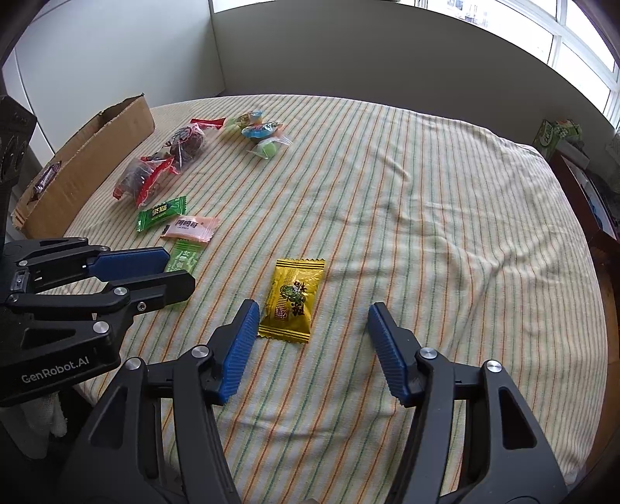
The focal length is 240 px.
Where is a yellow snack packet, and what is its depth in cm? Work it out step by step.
Position in the image: (289, 303)
Opposite edges: (269, 293), (313, 302)
Span in pixels = sqrt((313 - 269)^2 + (302 - 293)^2) = 45 px
Actual span ≈ 2.4 cm
Depth = focal length * actual span / span in pixels = 240 * 2.4 / 45 = 12.8 cm
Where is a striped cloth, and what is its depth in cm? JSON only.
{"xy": [446, 221], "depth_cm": 15.9}
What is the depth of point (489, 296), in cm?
12.1
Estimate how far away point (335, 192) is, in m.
0.18
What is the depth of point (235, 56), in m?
0.58
